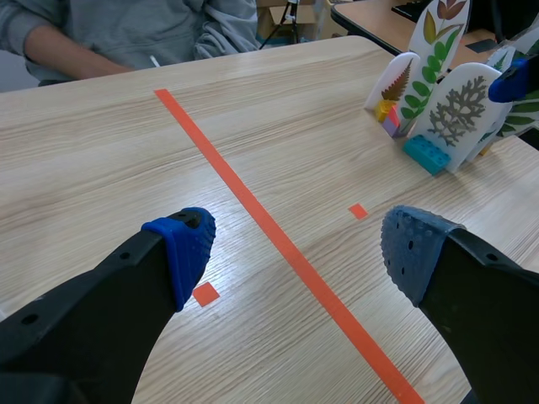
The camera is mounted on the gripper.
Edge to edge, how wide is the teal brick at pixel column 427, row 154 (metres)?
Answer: 0.037 metres
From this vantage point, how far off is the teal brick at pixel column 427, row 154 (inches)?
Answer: 19.5 inches
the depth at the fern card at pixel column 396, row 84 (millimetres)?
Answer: 526 millimetres
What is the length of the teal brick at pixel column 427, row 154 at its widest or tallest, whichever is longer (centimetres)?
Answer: 7.1 centimetres
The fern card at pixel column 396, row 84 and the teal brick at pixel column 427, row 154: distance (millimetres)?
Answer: 126 millimetres
